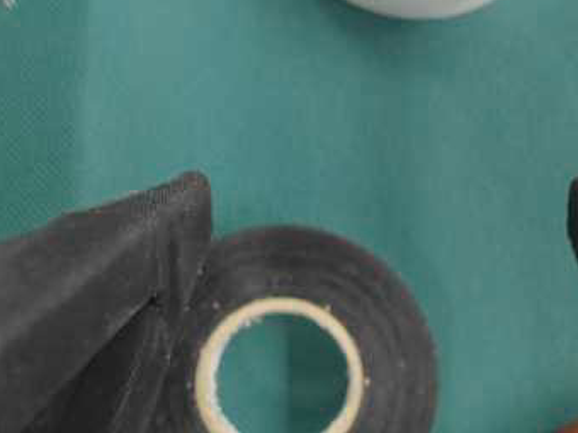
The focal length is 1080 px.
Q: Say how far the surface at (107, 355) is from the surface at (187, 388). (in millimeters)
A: roughly 103 millimeters
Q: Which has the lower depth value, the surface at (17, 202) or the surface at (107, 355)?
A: The surface at (107, 355) is closer.
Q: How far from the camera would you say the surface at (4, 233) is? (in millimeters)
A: It's roughly 264 millimeters from the lens.
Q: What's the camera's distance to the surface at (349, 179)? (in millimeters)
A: It's about 265 millimeters away.
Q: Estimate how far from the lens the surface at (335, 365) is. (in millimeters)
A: Maybe 259 millimeters.
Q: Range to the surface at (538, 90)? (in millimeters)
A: Somewhere near 267 millimeters.
